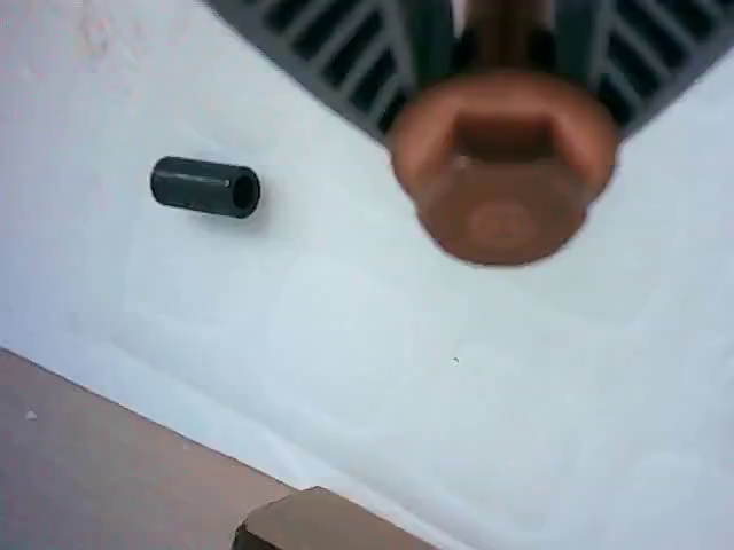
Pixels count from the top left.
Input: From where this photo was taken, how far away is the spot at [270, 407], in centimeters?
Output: Roughly 30.4 cm.
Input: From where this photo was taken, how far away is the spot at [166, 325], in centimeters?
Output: Roughly 29.1 cm.
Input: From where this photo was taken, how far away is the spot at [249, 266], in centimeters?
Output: Roughly 30.2 cm.
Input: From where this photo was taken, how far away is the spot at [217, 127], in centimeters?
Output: Roughly 29.8 cm.
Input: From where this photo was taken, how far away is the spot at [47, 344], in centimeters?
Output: Roughly 27.0 cm.
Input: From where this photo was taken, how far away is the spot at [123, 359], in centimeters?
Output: Roughly 28.3 cm.
